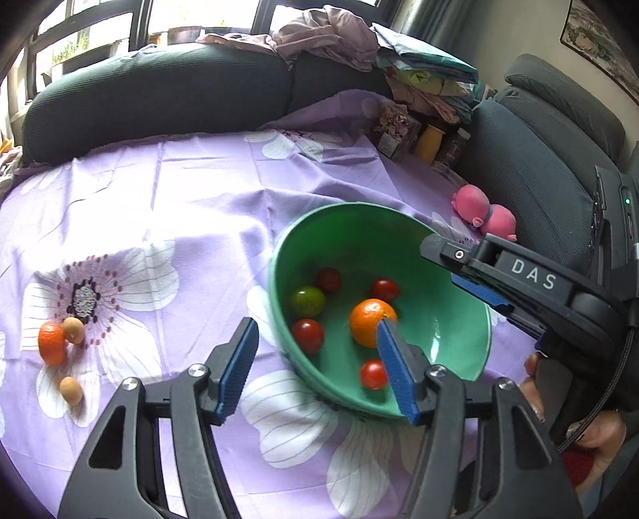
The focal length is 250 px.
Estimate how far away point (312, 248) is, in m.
0.241
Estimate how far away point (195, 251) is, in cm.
22.2
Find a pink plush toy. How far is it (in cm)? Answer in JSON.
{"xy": [471, 204], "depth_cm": 45.6}
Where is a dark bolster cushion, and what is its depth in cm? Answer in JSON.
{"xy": [507, 161], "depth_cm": 51.4}
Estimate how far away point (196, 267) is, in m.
0.216
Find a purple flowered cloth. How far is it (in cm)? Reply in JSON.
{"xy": [151, 240], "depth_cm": 20.8}
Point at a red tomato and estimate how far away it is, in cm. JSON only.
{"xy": [307, 332], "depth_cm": 20.0}
